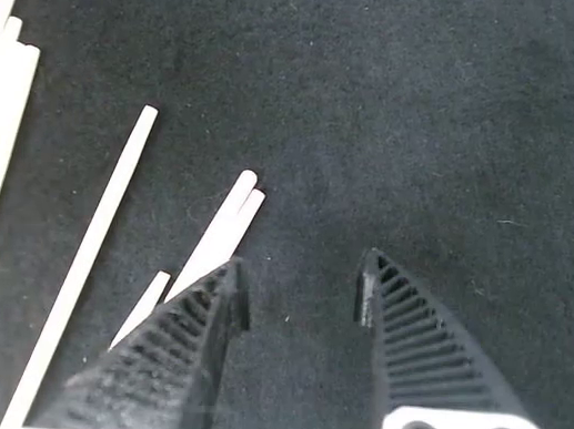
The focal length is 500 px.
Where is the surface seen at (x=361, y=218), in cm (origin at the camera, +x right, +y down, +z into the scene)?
(2.5, 0.1, 16.7)

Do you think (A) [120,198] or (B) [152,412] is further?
(A) [120,198]

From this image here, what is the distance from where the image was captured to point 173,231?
0.167 metres

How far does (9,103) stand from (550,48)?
18.7cm

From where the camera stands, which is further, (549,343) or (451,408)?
(549,343)

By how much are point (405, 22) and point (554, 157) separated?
0.226ft

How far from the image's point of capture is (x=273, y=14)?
0.181 metres

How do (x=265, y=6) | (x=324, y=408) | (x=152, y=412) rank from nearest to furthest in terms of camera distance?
1. (x=152, y=412)
2. (x=324, y=408)
3. (x=265, y=6)

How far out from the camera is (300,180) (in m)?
0.169

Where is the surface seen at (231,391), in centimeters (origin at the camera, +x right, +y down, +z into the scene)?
(-1.7, 5.5, 15.8)

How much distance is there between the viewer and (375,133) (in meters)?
0.172

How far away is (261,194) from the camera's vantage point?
0.550ft

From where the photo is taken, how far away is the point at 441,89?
0.174m

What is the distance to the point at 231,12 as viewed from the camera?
181mm

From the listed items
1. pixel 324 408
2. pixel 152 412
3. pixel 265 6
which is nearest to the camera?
pixel 152 412

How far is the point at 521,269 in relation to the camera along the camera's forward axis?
0.163 meters

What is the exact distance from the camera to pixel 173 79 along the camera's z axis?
177 millimetres

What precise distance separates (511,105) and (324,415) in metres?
0.119

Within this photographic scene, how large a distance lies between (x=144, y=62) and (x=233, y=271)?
0.093 metres

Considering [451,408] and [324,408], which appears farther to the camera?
[324,408]

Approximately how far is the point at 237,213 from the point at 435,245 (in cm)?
6.6

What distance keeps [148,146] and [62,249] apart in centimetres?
4.4

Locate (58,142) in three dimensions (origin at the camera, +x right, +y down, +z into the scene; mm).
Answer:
(-79, -25, 173)
